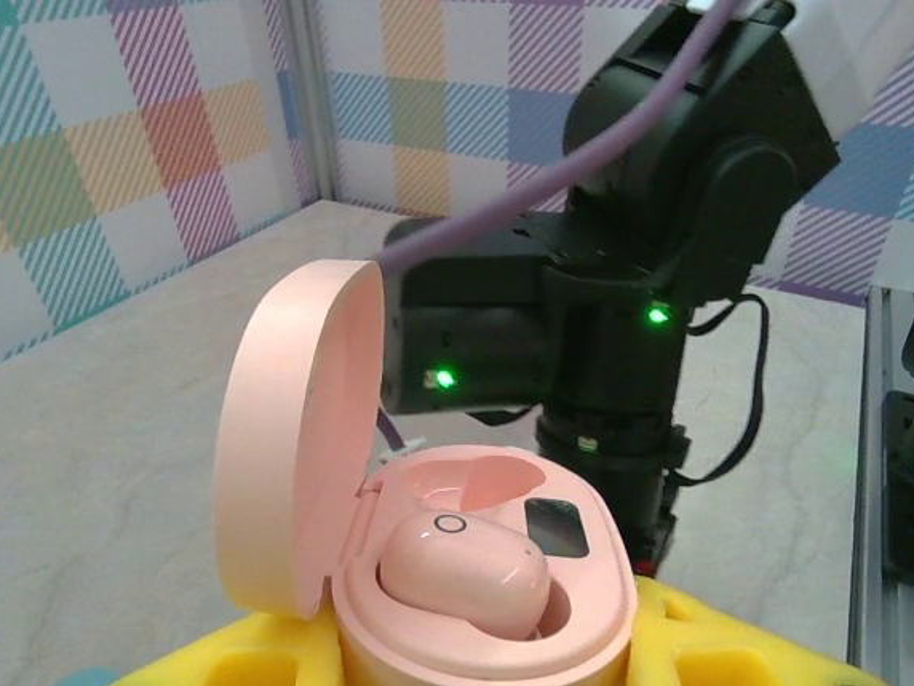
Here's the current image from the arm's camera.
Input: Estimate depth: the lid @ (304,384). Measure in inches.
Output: 2 in
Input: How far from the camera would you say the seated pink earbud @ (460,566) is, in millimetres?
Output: 72 mm
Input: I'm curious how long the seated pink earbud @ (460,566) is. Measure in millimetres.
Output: 21 mm
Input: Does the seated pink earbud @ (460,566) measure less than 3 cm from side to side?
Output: yes
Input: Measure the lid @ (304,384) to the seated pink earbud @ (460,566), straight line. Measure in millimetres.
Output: 29 mm
